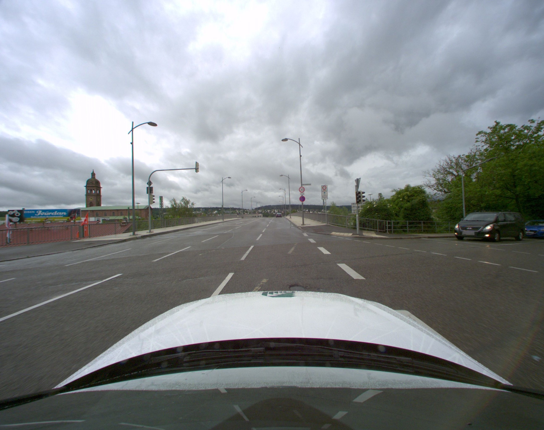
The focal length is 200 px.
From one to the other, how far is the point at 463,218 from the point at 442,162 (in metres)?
25.4

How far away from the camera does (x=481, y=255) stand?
7575 millimetres

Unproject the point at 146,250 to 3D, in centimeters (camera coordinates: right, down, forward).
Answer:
(-597, 166, 937)

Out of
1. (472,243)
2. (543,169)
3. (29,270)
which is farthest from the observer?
(543,169)

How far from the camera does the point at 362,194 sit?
557 inches

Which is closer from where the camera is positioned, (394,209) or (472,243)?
(472,243)

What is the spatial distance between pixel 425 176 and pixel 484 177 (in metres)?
19.7

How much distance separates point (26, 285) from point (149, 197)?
14.1m

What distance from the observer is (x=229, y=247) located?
9.65 metres

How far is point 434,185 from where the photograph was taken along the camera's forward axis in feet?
107

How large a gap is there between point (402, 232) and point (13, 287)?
822 inches

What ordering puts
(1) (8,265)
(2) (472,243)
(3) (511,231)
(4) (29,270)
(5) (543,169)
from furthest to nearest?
(5) (543,169) → (3) (511,231) → (2) (472,243) → (1) (8,265) → (4) (29,270)

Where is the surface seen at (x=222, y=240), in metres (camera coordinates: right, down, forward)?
(-3.07, 1.50, 11.83)

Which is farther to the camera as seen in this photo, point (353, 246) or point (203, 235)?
point (203, 235)

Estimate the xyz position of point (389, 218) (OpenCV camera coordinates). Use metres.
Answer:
(9.80, 0.37, 17.50)

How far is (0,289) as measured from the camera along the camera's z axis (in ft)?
15.3

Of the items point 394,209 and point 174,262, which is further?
point 394,209

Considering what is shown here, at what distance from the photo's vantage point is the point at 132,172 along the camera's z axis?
15.4m

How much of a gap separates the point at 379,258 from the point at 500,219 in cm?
1186

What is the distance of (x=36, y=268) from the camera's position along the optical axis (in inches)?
276

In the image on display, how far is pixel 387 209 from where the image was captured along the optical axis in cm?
1735

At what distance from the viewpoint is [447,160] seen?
123ft

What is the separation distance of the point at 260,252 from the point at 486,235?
13885 mm
